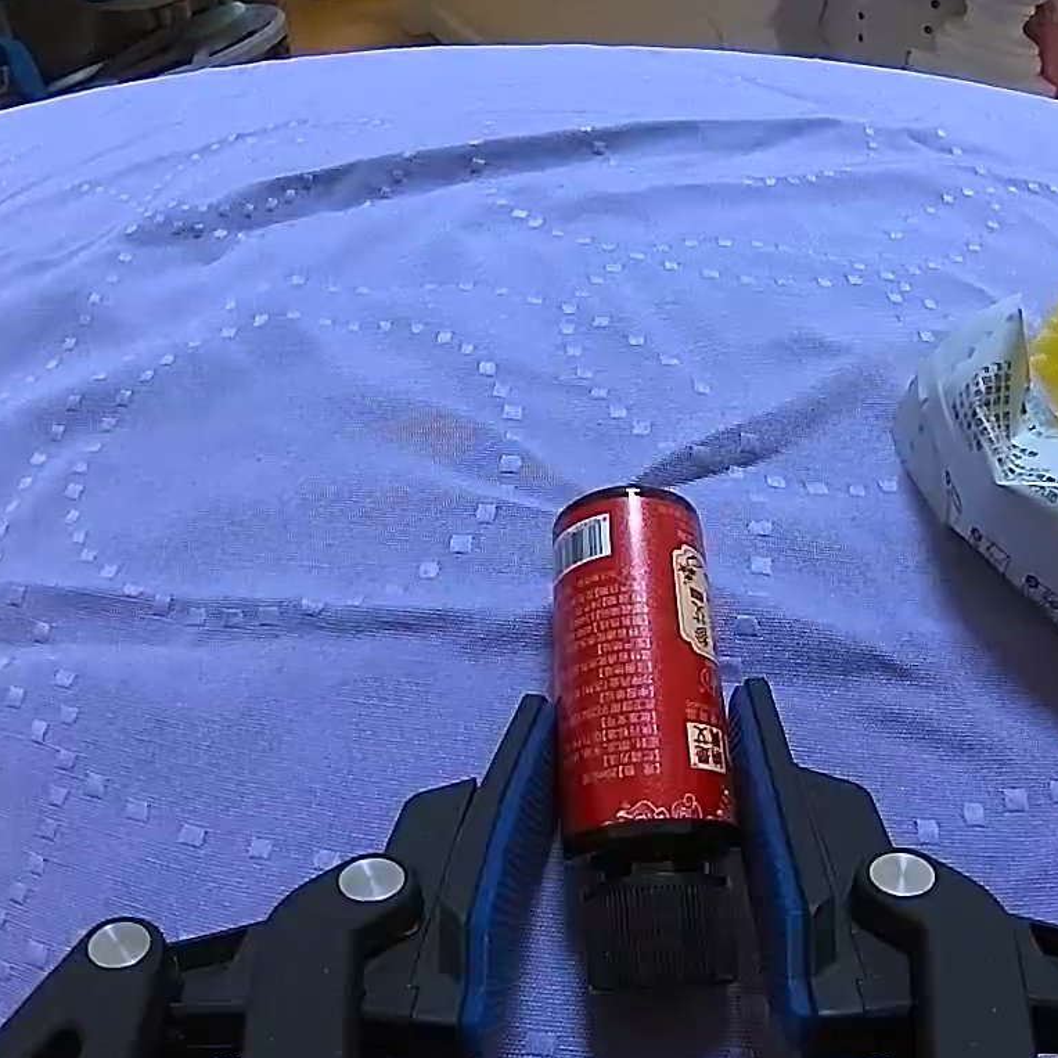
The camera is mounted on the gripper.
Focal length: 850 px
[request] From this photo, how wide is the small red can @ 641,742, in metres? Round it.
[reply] 0.02 m
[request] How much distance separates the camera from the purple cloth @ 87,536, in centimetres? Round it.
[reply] 15 cm
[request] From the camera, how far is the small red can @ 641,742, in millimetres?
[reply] 102 mm
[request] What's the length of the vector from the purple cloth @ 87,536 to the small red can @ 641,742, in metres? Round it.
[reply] 0.12 m
